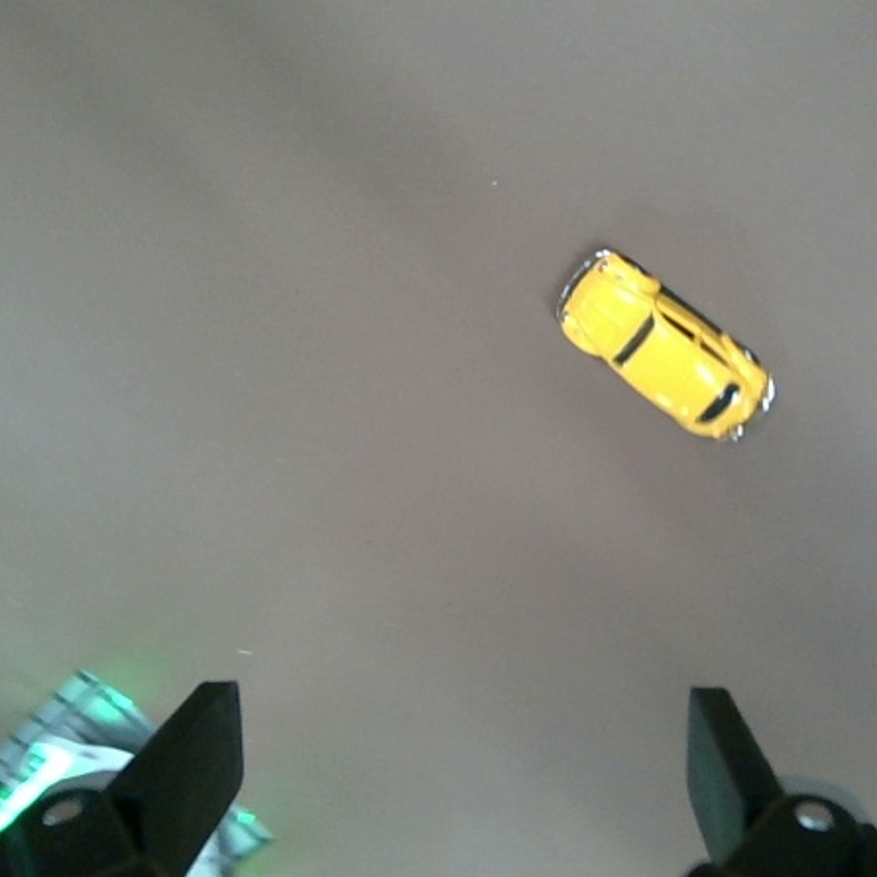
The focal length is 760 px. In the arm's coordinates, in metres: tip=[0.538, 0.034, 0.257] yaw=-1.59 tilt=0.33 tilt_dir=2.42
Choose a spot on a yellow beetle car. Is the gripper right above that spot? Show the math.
Yellow beetle car: pixel (616, 309)
Where the gripper would land: (601, 370)
Gap right in the image ≈ 0.009 m
Gap up in the image ≈ 0.038 m
Image right, in the arm's axes = (cos(yaw), sin(yaw)) = (cos(-1.59), sin(-1.59)) = (-0.019, -1.000)
Image up, in the arm's axes = (-sin(yaw), cos(yaw)) = (1.000, -0.019)
Move = gap right × image right + gap up × image up = 0.009 × (-0.019, -1.000) + 0.038 × (1.000, -0.019) = (0.038, -0.010) m
New position = tip + move = (0.538, 0.034) + (0.038, -0.010) = (0.576, 0.024) m
Length of the move = √(0.038² + (-0.010)²) = 0.039 m
Lined up (within 0.02 m)? 0.039 ≥ 0.02, so no
